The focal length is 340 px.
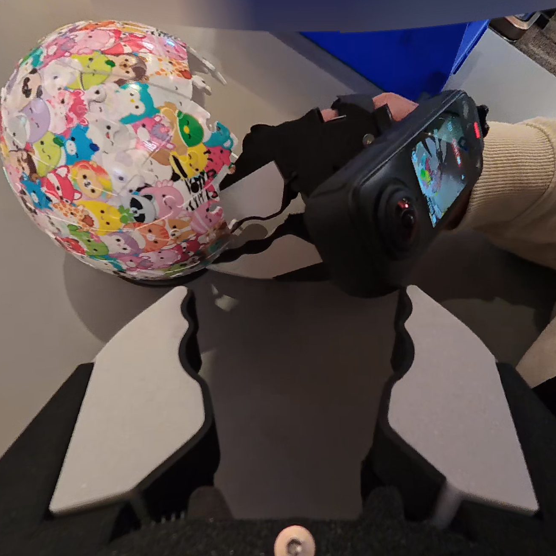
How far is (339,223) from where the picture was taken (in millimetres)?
107

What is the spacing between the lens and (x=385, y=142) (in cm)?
12.8

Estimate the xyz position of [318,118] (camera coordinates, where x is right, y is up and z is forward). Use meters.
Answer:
(0.022, 0.078, 0.177)

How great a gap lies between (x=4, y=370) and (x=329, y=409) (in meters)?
0.206

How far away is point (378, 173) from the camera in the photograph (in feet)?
0.360

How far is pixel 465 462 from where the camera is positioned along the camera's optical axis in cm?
5.9

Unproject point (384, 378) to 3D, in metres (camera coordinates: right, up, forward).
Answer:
(0.084, -0.079, 0.252)

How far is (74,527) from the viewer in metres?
0.054

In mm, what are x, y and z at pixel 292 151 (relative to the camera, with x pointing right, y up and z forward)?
(10, 66, 189)

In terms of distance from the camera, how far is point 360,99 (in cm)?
20.0

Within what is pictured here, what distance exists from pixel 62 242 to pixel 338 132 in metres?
0.147

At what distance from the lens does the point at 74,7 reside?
14.27 inches

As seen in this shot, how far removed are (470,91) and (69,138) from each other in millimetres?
471

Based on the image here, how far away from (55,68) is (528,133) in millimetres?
272

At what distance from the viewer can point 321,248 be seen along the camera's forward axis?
0.385 ft

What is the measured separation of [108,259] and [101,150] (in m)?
0.053

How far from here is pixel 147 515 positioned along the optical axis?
60 millimetres
